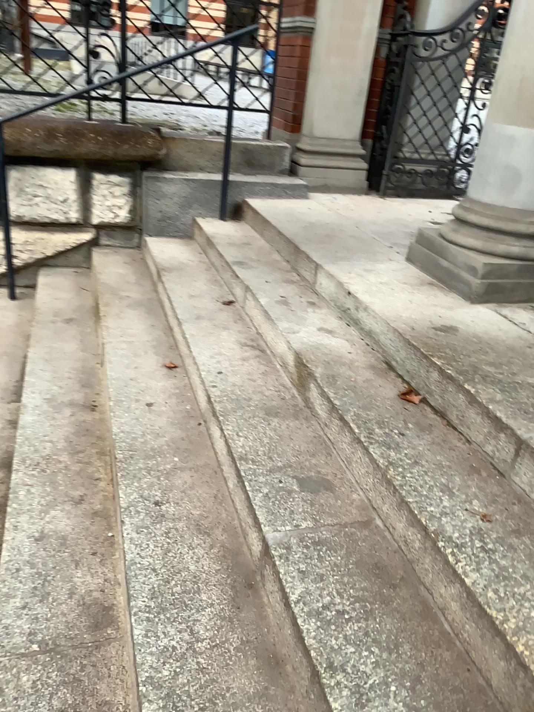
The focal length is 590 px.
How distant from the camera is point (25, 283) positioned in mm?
3885

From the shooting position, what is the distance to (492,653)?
113 centimetres

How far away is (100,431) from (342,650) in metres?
1.38

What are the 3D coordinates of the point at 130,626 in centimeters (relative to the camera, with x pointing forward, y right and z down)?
(139, -32, 65)

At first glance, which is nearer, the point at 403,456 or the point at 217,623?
the point at 217,623

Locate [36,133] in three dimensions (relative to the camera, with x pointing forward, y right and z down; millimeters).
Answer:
(3553, -1380, -1290)

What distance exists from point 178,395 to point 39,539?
0.77 m

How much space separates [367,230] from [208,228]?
95 cm

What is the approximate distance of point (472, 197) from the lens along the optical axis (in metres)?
2.49

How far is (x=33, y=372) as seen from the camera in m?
2.74

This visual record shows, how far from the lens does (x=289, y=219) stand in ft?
11.3

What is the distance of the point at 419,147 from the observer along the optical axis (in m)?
4.47

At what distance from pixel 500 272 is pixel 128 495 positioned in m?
1.63

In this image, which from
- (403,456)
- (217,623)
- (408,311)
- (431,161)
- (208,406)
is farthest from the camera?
(431,161)

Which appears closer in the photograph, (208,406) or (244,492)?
(244,492)

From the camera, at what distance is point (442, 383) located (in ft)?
6.06

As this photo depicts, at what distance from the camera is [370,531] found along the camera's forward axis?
1544 mm

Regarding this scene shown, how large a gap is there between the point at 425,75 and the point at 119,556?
156 inches

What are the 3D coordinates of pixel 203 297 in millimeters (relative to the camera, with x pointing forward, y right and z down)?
(2969, -316, -254)

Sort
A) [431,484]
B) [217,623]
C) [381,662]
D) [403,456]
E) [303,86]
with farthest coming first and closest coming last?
1. [303,86]
2. [403,456]
3. [431,484]
4. [217,623]
5. [381,662]

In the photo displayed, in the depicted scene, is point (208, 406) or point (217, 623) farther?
point (208, 406)

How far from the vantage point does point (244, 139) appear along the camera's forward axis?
13.8 feet

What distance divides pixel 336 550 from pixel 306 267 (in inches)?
68.4
